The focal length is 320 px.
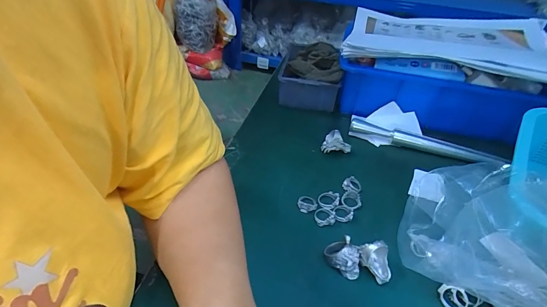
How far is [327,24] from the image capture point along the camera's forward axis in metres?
2.50

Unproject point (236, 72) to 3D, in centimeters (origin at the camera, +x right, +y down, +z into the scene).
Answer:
(-28.5, -61.7, 245.0)

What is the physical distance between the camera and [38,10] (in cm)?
13.8

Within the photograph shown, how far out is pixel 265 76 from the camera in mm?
2396

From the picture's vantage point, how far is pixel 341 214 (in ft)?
1.16

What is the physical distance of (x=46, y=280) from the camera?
16.1cm

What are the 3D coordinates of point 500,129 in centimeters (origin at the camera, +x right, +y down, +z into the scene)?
(31.3, -3.4, 44.2)

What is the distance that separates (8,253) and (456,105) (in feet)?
1.62

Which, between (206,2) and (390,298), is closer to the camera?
(390,298)

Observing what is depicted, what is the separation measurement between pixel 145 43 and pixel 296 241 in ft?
0.77

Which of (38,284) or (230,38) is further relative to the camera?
(230,38)

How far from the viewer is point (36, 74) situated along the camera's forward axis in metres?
0.14

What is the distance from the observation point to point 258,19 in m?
2.67

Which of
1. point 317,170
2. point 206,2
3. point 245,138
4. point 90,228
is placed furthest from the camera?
point 206,2

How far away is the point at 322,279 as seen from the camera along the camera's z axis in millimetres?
299

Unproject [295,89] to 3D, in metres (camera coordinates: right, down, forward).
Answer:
(0.034, -0.100, 0.497)

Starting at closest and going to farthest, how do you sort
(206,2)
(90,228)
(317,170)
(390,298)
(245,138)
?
(90,228)
(390,298)
(317,170)
(245,138)
(206,2)

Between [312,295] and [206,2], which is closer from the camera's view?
[312,295]

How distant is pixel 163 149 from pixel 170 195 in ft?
0.17

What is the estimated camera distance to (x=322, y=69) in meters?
0.52

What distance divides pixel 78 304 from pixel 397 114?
44.6 cm

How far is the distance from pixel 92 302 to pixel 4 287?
5.0 centimetres

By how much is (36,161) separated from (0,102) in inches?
1.13
